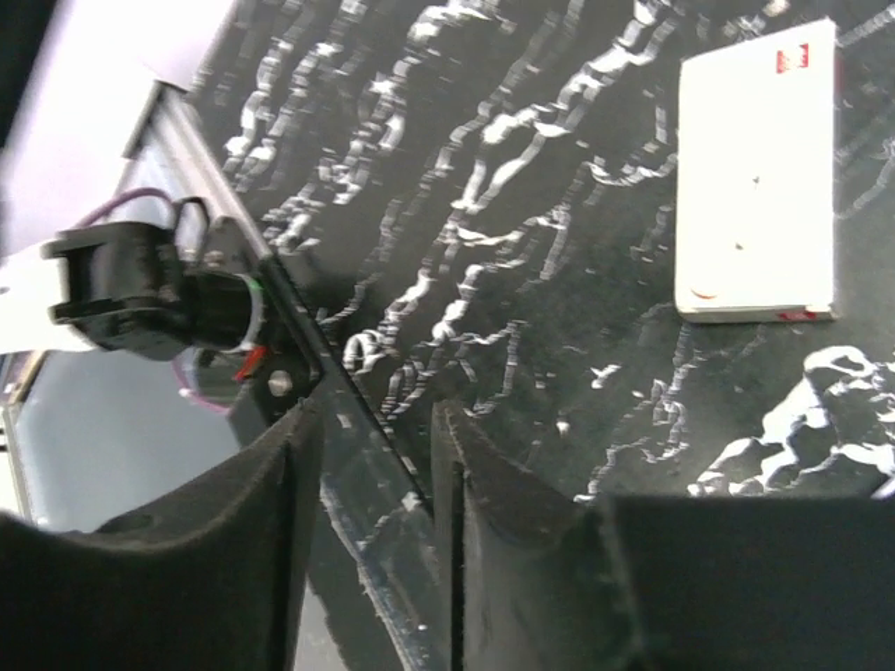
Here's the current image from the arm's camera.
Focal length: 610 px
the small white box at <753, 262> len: 11.3 cm
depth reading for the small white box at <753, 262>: 23.6 cm
